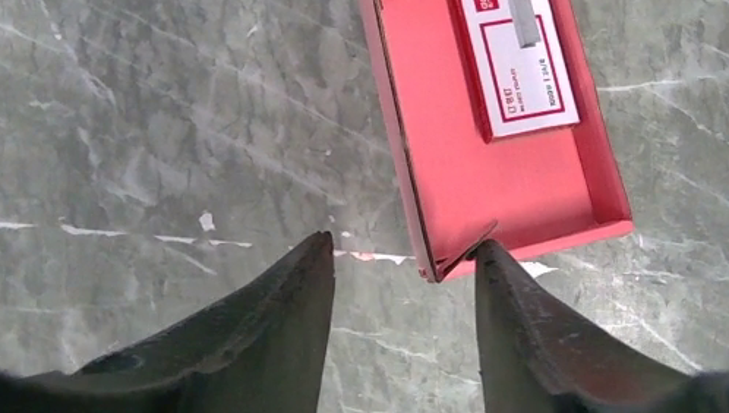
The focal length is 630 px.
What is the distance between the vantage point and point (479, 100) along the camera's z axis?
10.17 inches

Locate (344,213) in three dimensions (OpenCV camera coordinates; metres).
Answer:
(-0.008, 0.003, 0.280)

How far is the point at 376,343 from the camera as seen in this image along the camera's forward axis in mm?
279

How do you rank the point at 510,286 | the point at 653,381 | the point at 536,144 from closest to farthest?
the point at 653,381
the point at 510,286
the point at 536,144

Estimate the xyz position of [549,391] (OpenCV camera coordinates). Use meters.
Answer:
(0.018, 0.018, 0.060)

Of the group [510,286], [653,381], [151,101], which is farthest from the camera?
[151,101]

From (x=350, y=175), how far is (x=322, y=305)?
0.513ft

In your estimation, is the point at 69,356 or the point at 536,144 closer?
the point at 536,144

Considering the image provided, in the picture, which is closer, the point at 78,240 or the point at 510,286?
the point at 510,286

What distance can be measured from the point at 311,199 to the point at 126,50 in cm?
10.5

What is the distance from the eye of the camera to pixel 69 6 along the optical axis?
0.949 feet

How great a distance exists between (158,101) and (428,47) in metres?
0.121

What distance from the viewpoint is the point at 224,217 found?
284 millimetres

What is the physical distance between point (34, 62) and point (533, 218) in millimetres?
229

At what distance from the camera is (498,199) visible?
0.266 meters

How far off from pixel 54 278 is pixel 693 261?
28.0 cm

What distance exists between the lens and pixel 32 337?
0.951 ft

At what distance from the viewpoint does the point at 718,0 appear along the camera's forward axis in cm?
26.7

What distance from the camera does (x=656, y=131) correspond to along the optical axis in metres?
0.270

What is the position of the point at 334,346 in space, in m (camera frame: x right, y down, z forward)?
(-0.012, 0.060, 0.280)

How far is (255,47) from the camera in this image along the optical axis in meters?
0.283

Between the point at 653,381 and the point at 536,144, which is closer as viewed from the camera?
the point at 653,381

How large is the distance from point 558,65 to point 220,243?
6.43 inches
